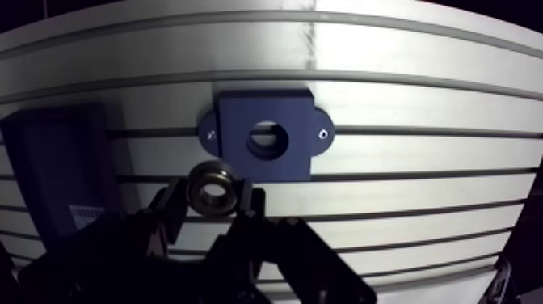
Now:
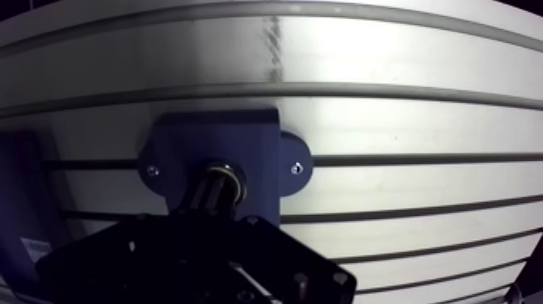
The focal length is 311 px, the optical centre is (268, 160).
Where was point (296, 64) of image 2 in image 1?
[326, 56]
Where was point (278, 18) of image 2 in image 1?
[313, 23]
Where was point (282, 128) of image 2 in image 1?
[315, 104]
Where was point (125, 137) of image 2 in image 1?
[189, 109]
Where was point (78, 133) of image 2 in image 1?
[146, 106]
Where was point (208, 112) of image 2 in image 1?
[260, 90]
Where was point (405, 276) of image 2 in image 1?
[406, 234]
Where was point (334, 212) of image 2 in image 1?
[350, 172]
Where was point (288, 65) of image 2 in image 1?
[320, 57]
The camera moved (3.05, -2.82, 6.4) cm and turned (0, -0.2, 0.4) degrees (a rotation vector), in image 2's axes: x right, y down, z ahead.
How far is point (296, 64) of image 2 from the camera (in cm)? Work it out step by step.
In image 1: (326, 56)
Lens distortion: too large to triangulate
Estimated depth ≈ 17.7 cm
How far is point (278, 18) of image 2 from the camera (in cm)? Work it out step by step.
In image 1: (313, 23)
Lens distortion: too large to triangulate
Estimated depth ≈ 16.5 cm
